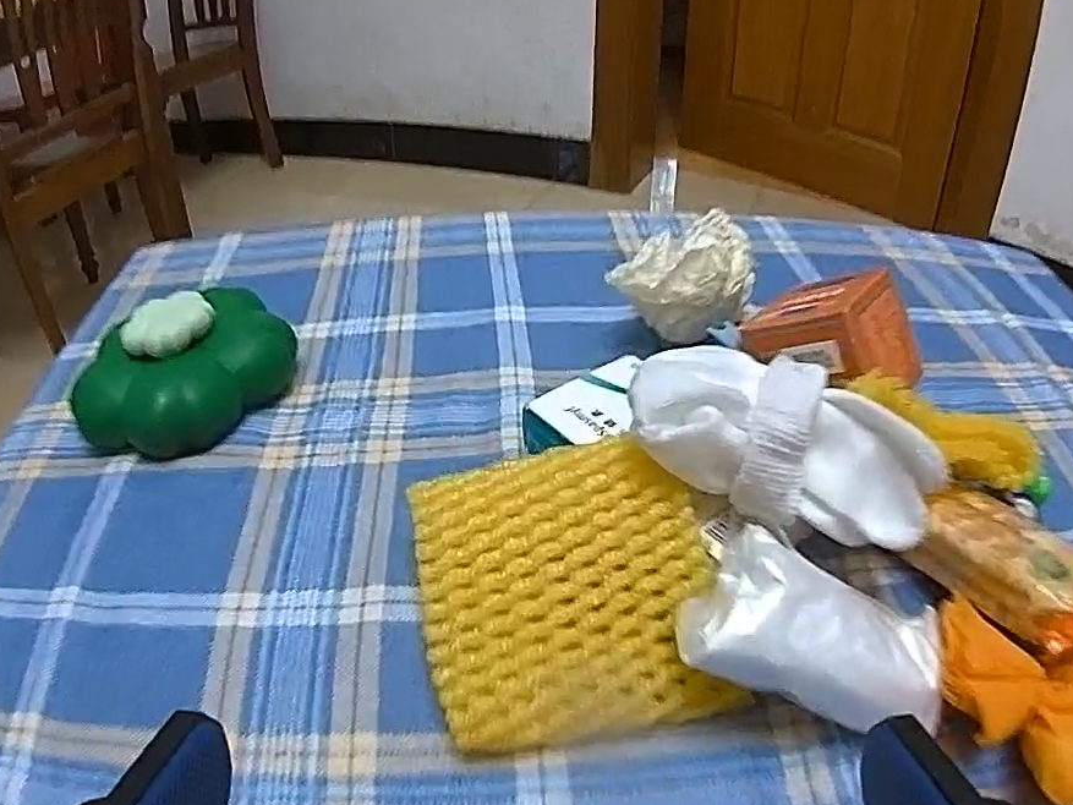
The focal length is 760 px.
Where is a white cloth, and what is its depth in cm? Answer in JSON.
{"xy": [782, 441], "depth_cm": 18.5}
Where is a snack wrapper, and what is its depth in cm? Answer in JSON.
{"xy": [1027, 575], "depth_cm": 17.8}
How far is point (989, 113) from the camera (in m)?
1.280
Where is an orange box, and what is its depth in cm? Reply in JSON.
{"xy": [843, 324], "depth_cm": 22.5}
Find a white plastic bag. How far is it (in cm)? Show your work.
Location: (806, 636)
Endpoints: (790, 703), (848, 585)
Apparent size = sqrt((848 - 790)^2 + (703 - 585)^2) = 131 px
Real size ≈ 3.0 cm
Depth = focal length * real size / apparent size = 760 * 3.0 / 131 = 17.4 cm
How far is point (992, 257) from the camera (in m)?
0.393
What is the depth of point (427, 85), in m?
1.764
